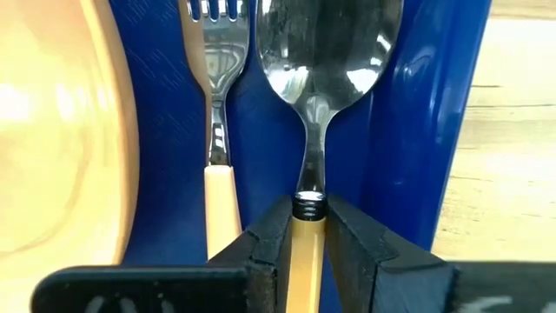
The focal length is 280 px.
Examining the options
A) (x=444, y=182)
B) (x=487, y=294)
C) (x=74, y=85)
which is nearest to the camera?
(x=487, y=294)

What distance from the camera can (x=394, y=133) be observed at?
94mm

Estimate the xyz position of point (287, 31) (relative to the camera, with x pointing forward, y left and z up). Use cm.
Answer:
(8.5, -0.1, 3.8)

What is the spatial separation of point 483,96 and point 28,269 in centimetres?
21.4

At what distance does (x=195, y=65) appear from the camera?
9.6 centimetres

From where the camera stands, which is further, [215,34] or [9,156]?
[9,156]

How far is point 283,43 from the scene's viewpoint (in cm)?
8.7

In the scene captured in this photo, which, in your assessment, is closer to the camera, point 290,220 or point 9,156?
point 290,220

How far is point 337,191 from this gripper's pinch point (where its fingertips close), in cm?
1.2

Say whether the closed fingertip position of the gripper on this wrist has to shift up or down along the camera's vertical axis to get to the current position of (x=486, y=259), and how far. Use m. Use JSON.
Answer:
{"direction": "down", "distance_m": 0.023}

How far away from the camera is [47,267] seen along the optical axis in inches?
5.30

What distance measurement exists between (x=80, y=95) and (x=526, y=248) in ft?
0.600

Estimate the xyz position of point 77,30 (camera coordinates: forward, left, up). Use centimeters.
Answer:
(9.8, 7.2, 4.4)

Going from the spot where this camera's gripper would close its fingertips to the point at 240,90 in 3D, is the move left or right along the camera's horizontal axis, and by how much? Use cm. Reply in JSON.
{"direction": "left", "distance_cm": 2.6}

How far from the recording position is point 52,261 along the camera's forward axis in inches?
5.27

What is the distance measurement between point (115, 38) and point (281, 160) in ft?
0.217

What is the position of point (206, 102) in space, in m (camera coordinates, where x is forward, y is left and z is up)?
(0.100, 0.027, 0.019)

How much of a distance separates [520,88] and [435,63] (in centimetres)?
3.8

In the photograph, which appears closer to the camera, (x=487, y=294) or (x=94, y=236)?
(x=487, y=294)

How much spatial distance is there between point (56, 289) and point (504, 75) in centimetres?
12.3

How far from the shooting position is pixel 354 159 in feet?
0.352

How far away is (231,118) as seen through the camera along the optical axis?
0.108 meters

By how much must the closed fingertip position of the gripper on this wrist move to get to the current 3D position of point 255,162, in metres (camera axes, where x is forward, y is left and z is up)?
(0.004, 0.021, 0.016)

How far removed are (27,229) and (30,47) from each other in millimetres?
88

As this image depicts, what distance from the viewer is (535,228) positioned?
106 millimetres

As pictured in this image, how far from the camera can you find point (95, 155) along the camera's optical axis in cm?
11.4

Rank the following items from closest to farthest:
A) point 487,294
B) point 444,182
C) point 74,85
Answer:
1. point 487,294
2. point 444,182
3. point 74,85
